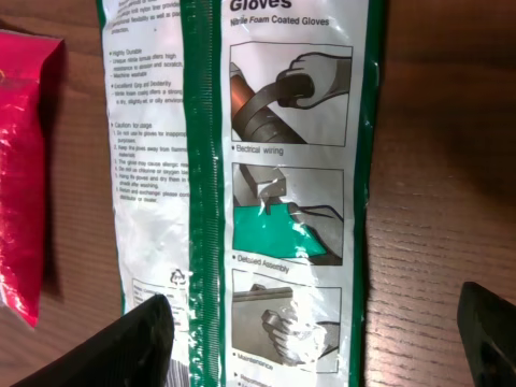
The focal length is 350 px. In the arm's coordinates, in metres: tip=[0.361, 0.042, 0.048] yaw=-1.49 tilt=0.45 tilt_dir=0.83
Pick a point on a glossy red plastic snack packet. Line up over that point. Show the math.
Glossy red plastic snack packet: pixel (6, 55)
Spot straight below the gripper: (342, 269)
Error right in the image ≈ -0.179 m
Error up in the image ≈ 0.096 m
Image right, in the arm's axes = (cos(yaw), sin(yaw)) = (cos(-1.49), sin(-1.49)) = (0.081, -0.997)
Image up, in the arm's axes = (-sin(yaw), cos(yaw)) = (0.997, 0.081)
Move = error right × image right + error up × image up = -0.179 × (0.081, -0.997) + 0.096 × (0.997, 0.081) = (0.081, 0.186) m
New position = tip + move = (0.361, 0.042) + (0.081, 0.186) = (0.442, 0.228) m
Length of the move = √(0.081² + 0.186²) = 0.203 m
Lined up already (within 0.02 m)? 0.203 ≥ 0.02, so no
